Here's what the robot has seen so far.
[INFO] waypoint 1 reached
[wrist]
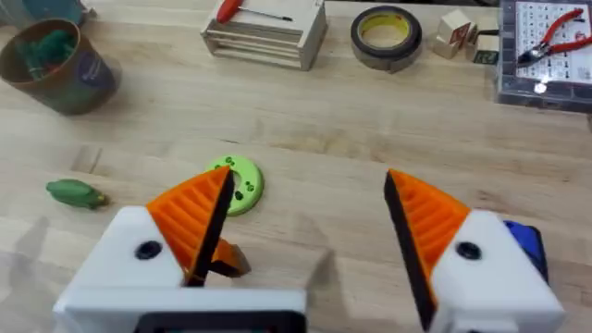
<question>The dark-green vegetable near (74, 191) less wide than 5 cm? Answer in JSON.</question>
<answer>{"value": true}</answer>
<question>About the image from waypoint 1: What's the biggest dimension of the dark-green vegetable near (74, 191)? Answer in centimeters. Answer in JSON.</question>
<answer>{"value_cm": 9}</answer>
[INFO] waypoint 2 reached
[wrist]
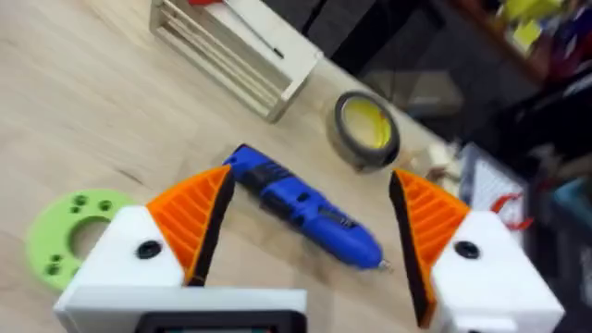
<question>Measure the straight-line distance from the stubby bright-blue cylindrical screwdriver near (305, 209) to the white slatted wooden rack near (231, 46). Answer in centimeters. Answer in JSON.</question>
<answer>{"value_cm": 21}</answer>
